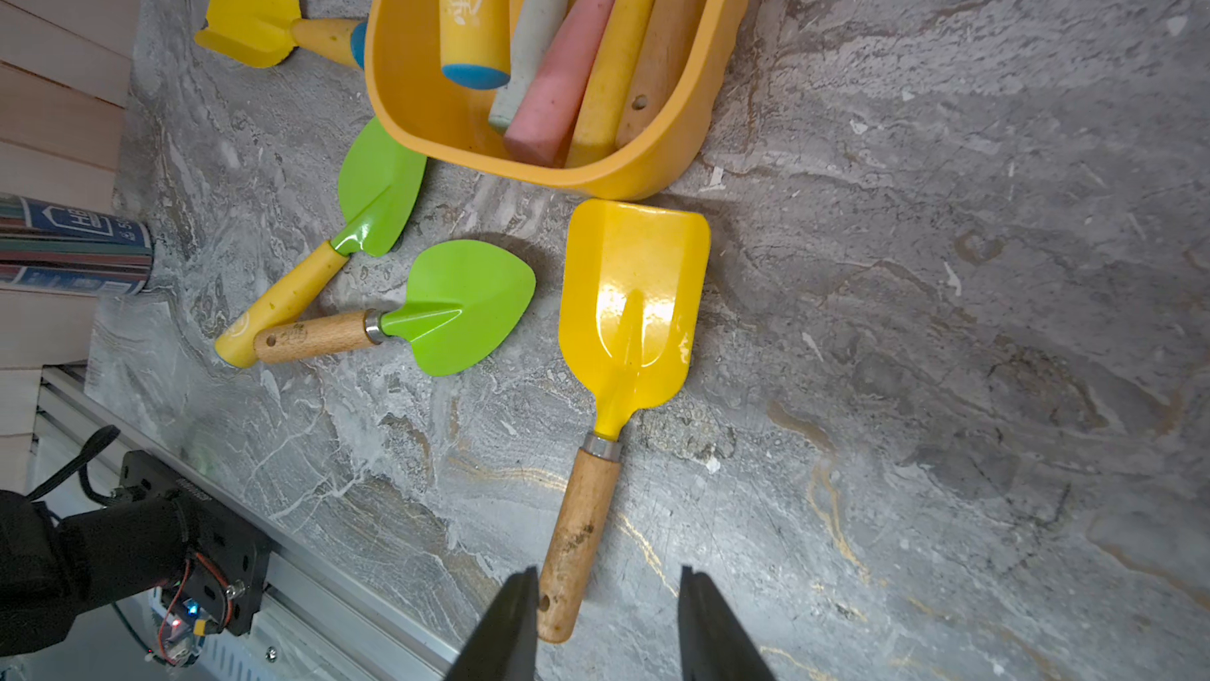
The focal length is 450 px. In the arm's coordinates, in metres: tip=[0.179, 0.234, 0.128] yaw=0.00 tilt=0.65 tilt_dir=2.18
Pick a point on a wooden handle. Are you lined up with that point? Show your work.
Wooden handle: at (595, 473)
Spot straight below the gripper: (718, 476)
Gap right in the image ≈ -0.053 m
Gap up in the image ≈ 0.001 m
Image right, in the arm's axes = (cos(yaw), sin(yaw)) = (cos(0.00), sin(0.00)) = (1.000, 0.000)
Image up, in the arm's axes = (-sin(yaw), cos(yaw)) = (0.000, 1.000)
Move = gap right · image right + gap up · image up = -0.053 · (1.000, 0.000) + 0.001 · (0.000, 1.000) = (-0.053, 0.001) m
New position = tip + move = (0.179, 0.234) + (-0.053, 0.001) = (0.126, 0.235) m
Distance to move = √((-0.053)² + 0.001²) = 0.053 m
Lined up (within 0.02 m)? 0.053 ≥ 0.02, so no
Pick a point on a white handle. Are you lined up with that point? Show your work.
White handle: at (542, 13)
Spot straight below the gripper: (718, 476)
Gap right in the image ≈ -0.078 m
Gap up in the image ≈ 0.209 m
Image right, in the arm's axes = (cos(yaw), sin(yaw)) = (cos(0.00), sin(0.00)) = (1.000, 0.000)
Image up, in the arm's axes = (-sin(yaw), cos(yaw)) = (0.000, 1.000)
Move = gap right · image right + gap up · image up = -0.078 · (1.000, 0.000) + 0.209 · (0.000, 1.000) = (-0.078, 0.209) m
New position = tip + move = (0.179, 0.234) + (-0.078, 0.209) = (0.101, 0.443) m
Distance to move = √((-0.078)² + 0.209²) = 0.223 m
Lined up (within 0.02 m)? 0.223 ≥ 0.02, so no
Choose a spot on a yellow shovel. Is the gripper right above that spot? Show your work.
Yellow shovel: at (635, 249)
Spot straight below the gripper: (718, 476)
Gap right in the image ≈ -0.035 m
Gap up in the image ≈ 0.098 m
Image right, in the arm's axes = (cos(yaw), sin(yaw)) = (cos(0.00), sin(0.00)) = (1.000, 0.000)
Image up, in the arm's axes = (-sin(yaw), cos(yaw)) = (0.000, 1.000)
Move = gap right · image right + gap up · image up = -0.035 · (1.000, 0.000) + 0.098 · (0.000, 1.000) = (-0.035, 0.098) m
New position = tip + move = (0.179, 0.234) + (-0.035, 0.098) = (0.144, 0.332) m
Distance to move = √((-0.035)² + 0.098²) = 0.104 m
Lined up (within 0.02 m)? 0.104 ≥ 0.02, so no
